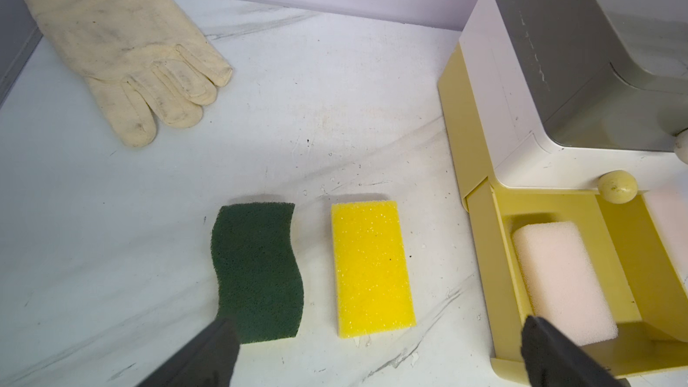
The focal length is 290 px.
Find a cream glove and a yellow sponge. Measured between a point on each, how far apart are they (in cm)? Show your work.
Cream glove: pixel (121, 34), depth ≈ 34.8 cm
Yellow sponge: pixel (371, 264), depth ≈ 28.0 cm
Difference across the image ≈ 37.9 cm
Depth difference = 34.8 - 28.0 = 6.8 cm
Total distance = sqrt(difference across the image^2 + depth difference^2) = sqrt(37.9^2 + 6.8^2) = 38.5 cm
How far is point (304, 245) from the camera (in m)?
0.294
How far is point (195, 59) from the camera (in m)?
0.354
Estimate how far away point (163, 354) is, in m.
0.234
